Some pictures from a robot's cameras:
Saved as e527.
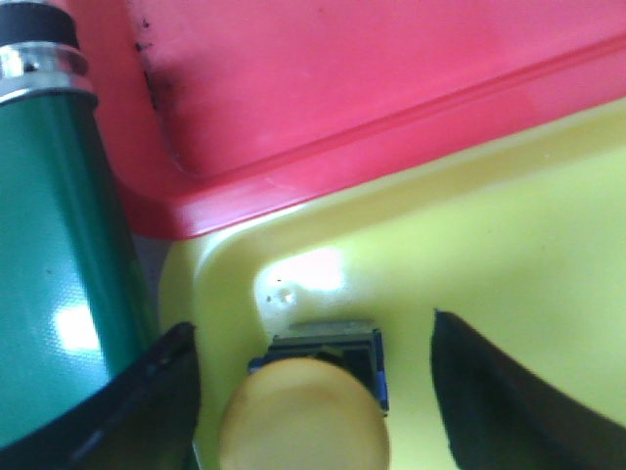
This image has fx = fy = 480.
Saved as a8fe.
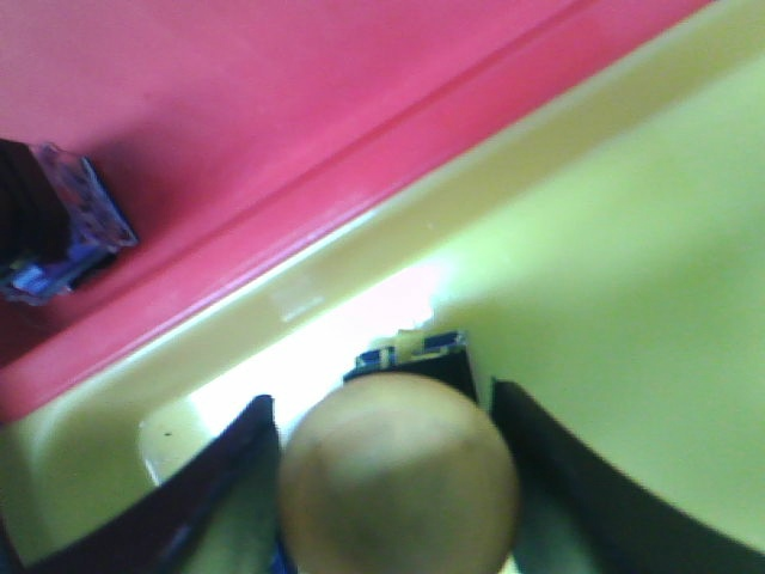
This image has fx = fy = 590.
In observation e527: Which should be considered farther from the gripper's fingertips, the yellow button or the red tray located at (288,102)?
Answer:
red tray
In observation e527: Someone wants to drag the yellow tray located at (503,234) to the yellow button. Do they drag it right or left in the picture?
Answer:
left
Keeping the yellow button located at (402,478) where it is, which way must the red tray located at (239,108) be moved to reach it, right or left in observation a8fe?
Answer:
right
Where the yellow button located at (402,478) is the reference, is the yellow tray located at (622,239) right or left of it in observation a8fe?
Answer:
right
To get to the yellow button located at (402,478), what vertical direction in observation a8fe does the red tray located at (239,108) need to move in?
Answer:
down
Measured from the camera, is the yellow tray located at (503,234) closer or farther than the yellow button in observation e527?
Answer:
farther
